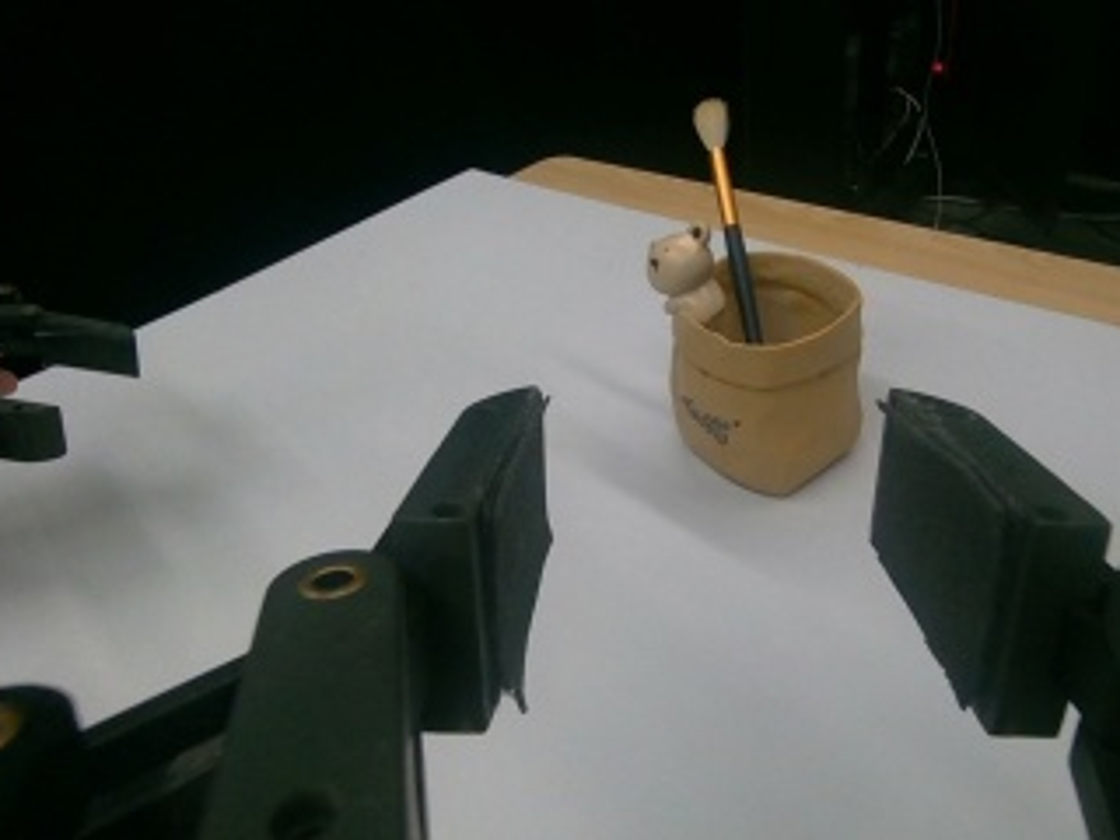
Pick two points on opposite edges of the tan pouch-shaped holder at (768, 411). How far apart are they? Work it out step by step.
True span ≈ 10.4 cm
Edge pixels: (764, 253), (764, 491)
Span in pixels = 491 − 253 = 238 px
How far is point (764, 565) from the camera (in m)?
0.297
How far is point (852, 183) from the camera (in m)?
1.813
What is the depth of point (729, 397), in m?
0.297
